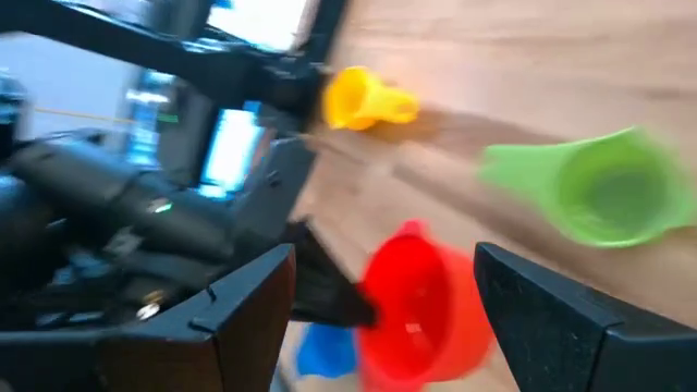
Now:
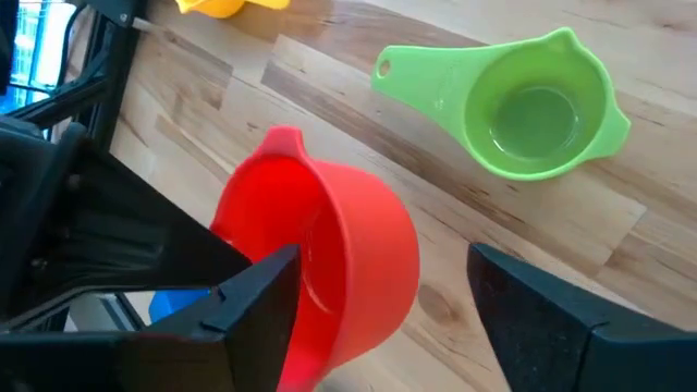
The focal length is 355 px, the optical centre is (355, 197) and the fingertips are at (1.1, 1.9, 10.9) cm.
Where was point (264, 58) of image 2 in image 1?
[393, 157]
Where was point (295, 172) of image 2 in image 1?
[420, 247]
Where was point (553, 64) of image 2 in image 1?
[626, 154]
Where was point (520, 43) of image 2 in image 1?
[593, 140]
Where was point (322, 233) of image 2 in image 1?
[433, 292]
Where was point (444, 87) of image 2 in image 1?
[537, 175]
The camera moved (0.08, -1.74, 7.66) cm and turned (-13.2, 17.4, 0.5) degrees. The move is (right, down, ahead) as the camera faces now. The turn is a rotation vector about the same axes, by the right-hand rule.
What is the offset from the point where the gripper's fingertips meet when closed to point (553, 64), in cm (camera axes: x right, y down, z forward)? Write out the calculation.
Match in image 1: (626, 154)
Lens distortion: small
With the camera's turn undone = (626, 154) rotated by (13.2, -17.4, -0.5) degrees = (492, 79)
Disparity in x = 492 - 553 = -61 px
Pixels from centre = 492 - 355 = 137 px
Depth = (focal length * move right - pixels from centre * move ahead) / disparity = (355 * 0.08 - 137 * 7.66) / (-61) = (28.4 - 1049.42) / (-61) = -1021.02 / (-61) = 16.7 cm
Right of the camera = (x - centre x) * depth / focal length = (553 - 355) * 16.7 / 355 = 9.3 cm
Down from the camera = (y - centre y) * depth / focal length = (64 - 197) * 16.7 / 355 = -6.3 cm
From the fingertips = (right, down, depth) - fingertips = (9.3, -6.3, 16.7) - (1.1, 1.9, 10.9) = (8.2, -8.2, 5.8) cm
Between the fingers? no
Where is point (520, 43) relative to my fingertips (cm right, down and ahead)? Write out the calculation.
Match in image 1: (593, 140)
Lens distortion: small
With the camera's turn undone = (593, 140) rotated by (13.2, -17.4, -0.5) degrees = (468, 64)
Disparity in x = 468 - 520 = -52 px
Pixels from centre = 468 - 355 = 113 px
Depth = (focal length * move right - pixels from centre * move ahead) / disparity = (355 * 0.08 - 113 * 7.66) / (-52) = (28.4 - 865.58) / (-52) = -837.18 / (-52) = 16.1 cm
Right of the camera = (x - centre x) * depth / focal length = (520 - 355) * 16.1 / 355 = 7.5 cm
Down from the camera = (y - centre y) * depth / focal length = (43 - 197) * 16.1 / 355 = -7.0 cm
From the fingertips = (right, down, depth) - fingertips = (7.5, -7.0, 16.1) - (1.1, 1.9, 10.9) = (6.4, -8.9, 5.2) cm
Between the fingers? no
